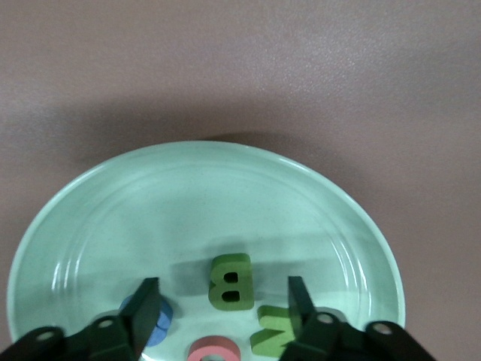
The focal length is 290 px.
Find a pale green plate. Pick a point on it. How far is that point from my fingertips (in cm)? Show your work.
Where the fingertips would meet: at (223, 287), depth ≈ 16.4 cm
Pale green plate: at (159, 210), depth ≈ 15.1 cm
Ahead = object depth - fingertip depth = 15.1 - 16.4 = -1.3 cm
Right of the fingertips ≈ -3.2 cm
Down from the fingertips ≈ -4.5 cm
Straight-line distance = √(ahead² + right² + down²) = √((-1.3)² + (-3.2)² + (-4.5)²) = 5.7 cm
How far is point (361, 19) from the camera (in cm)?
13.0
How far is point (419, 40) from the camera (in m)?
0.132
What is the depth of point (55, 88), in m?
0.140
